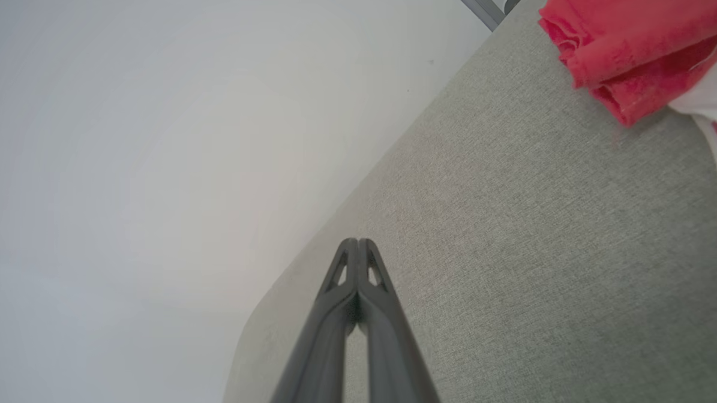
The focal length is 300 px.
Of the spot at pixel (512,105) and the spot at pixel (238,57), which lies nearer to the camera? Comparing the spot at pixel (512,105) and the spot at pixel (238,57), the smaller distance from the camera belongs to the spot at pixel (512,105).
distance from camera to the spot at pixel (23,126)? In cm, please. In this image, the depth of the spot at pixel (23,126) is roughly 48.3 centimeters.
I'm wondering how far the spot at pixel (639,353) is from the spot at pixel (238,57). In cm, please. Measured in 3D, the distance from the spot at pixel (238,57) to the spot at pixel (639,353) is 59.7 centimeters.
